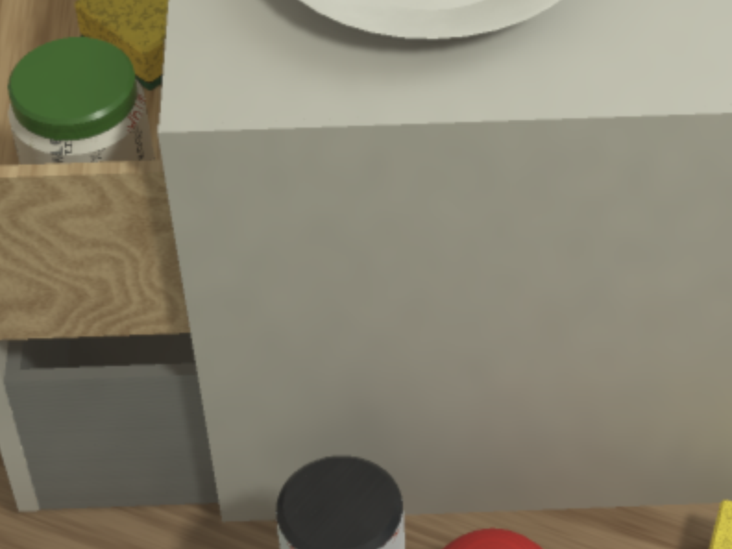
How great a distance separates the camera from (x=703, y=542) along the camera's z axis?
45.22 inches

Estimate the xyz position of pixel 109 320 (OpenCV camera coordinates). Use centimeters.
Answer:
(-13.4, 2.4, 104.6)

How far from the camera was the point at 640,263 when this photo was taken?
3.287 feet

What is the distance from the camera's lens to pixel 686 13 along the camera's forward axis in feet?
3.177

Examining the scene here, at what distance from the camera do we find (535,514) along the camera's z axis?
1.166 metres

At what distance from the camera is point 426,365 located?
106.2 cm

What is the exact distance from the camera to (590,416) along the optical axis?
3.607 ft

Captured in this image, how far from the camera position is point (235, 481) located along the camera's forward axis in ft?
3.743

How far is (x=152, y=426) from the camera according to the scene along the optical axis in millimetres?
1116

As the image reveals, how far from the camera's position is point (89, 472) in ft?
3.768
